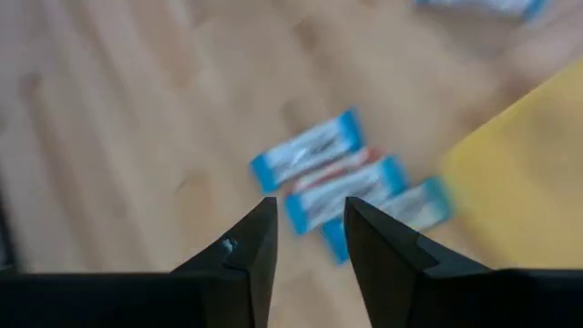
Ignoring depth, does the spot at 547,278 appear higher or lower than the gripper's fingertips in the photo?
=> Lower.
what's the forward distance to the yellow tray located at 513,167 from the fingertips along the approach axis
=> Around 0.109 m.
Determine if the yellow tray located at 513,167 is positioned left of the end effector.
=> No.
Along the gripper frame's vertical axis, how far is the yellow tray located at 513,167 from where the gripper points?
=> Down: 0.025 m.
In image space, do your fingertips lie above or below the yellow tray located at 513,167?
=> Below.
